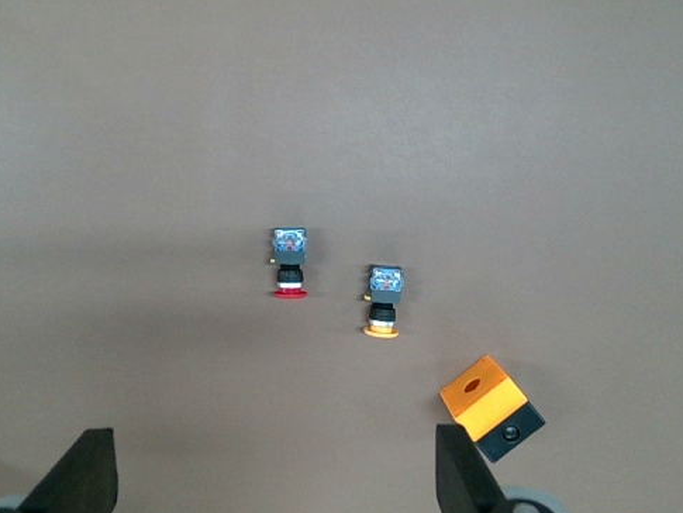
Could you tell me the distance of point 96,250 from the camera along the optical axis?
0.604m

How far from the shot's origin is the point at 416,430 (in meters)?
0.648

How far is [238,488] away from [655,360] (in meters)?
0.507

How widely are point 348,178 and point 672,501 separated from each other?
53.9 centimetres

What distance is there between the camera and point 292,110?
1.929 feet

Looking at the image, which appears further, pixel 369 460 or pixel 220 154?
pixel 369 460

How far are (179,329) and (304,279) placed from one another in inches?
6.13

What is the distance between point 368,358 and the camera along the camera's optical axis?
2.076 ft

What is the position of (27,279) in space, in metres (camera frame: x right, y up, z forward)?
(-0.361, -0.027, 0.606)

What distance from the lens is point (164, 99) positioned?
22.90 inches

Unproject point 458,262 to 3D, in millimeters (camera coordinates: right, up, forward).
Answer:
(130, -7, 619)

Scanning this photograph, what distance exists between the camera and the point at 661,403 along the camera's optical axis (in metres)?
0.651

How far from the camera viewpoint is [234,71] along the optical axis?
0.579m

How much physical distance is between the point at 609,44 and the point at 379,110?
255 mm

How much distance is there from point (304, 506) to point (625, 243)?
1.575ft

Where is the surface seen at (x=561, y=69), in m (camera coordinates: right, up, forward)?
(0.236, 0.202, 0.591)

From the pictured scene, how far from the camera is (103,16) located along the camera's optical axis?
22.28 inches

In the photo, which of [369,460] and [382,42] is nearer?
[382,42]

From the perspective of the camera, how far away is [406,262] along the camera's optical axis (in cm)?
61.8

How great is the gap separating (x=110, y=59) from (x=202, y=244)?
0.225 metres

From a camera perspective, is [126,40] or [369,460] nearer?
[126,40]
